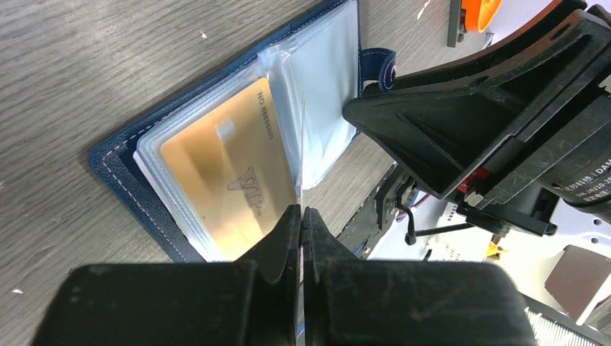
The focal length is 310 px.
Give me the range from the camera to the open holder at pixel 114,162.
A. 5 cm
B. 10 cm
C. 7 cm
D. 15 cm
B

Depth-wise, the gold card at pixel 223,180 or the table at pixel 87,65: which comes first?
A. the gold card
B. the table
B

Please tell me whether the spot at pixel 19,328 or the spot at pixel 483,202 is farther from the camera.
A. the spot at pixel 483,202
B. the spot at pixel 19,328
A

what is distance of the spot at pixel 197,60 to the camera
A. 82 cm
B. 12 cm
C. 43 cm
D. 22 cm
B

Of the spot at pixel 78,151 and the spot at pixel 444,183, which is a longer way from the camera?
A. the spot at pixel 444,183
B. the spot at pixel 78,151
A

